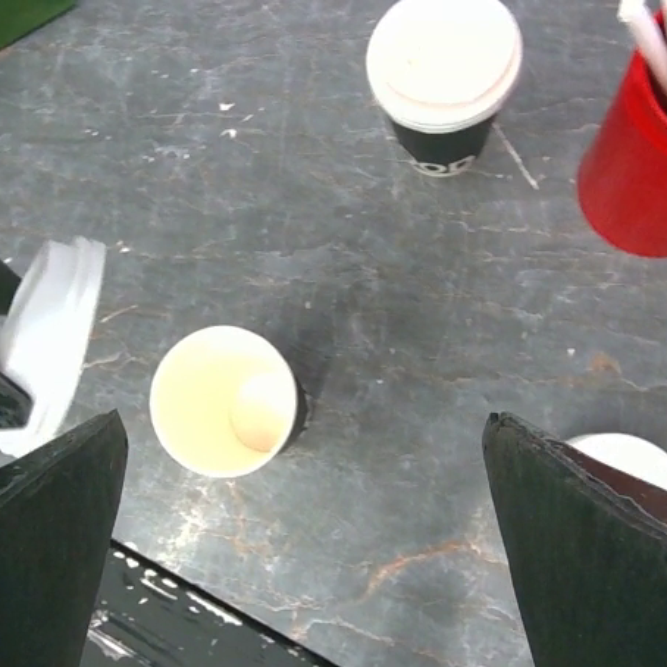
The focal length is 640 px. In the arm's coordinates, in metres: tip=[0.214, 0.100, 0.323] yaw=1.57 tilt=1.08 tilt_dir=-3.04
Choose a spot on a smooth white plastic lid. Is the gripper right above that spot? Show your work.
Smooth white plastic lid: at (41, 345)
Where the gripper would land: (397, 454)
Gap right in the picture ≈ -0.099 m
Gap up in the picture ≈ 0.031 m
Picture right, in the arm's axes = (cos(yaw), sin(yaw)) = (cos(1.57), sin(1.57)) = (0.001, 1.000)
Picture up, in the arm's axes = (-sin(yaw), cos(yaw)) = (-1.000, 0.001)
Move = gap right · picture right + gap up · picture up = -0.099 · (0.001, 1.000) + 0.031 · (-1.000, 0.001) = (-0.031, -0.099) m
Target = tip + move = (0.214, 0.100) + (-0.031, -0.099) = (0.183, 0.001) m
Distance to move = √((-0.031)² + (-0.099)²) = 0.104 m
Lined up (within 0.02 m)? 0.104 ≥ 0.02, so no
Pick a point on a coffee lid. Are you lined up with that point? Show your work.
Coffee lid: at (444, 43)
Where the gripper would land: (397, 454)
Gap right in the picture ≈ 0.042 m
Gap up in the picture ≈ 0.232 m
Picture right, in the arm's axes = (cos(yaw), sin(yaw)) = (cos(1.57), sin(1.57)) = (0.001, 1.000)
Picture up, in the arm's axes = (-sin(yaw), cos(yaw)) = (-1.000, 0.001)
Move = gap right · picture right + gap up · picture up = 0.042 · (0.001, 1.000) + 0.232 · (-1.000, 0.001) = (-0.232, 0.042) m
Target = tip + move = (0.214, 0.100) + (-0.232, 0.042) = (-0.018, 0.142) m
Distance to move = √((-0.232)² + 0.042²) = 0.236 m
Lined up (within 0.02 m)? 0.236 ≥ 0.02, so no
